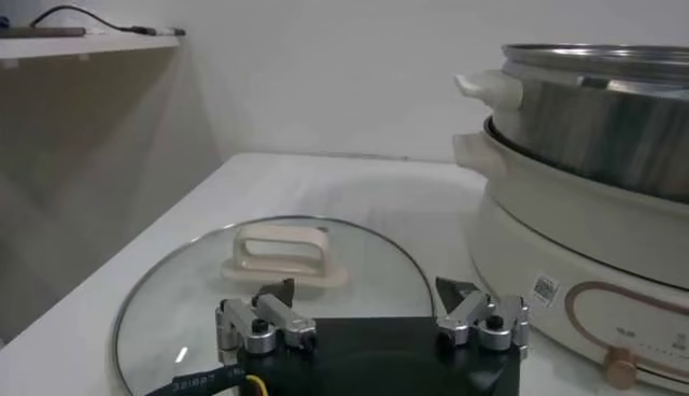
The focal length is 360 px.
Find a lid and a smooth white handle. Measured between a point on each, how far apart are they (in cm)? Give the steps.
Lid: at (164, 333), depth ≈ 29.7 cm
Smooth white handle: at (489, 85), depth ≈ 27.9 cm
Offset in the image plane ≈ 33.5 cm
Depth offset = 29.7 - 27.9 = 1.8 cm
Straight-line distance = sqrt(offset in the image plane^2 + depth offset^2) = sqrt(33.5^2 + 1.8^2) = 33.5 cm
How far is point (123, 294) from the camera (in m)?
0.339
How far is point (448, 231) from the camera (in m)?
0.451
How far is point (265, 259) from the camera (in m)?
0.329
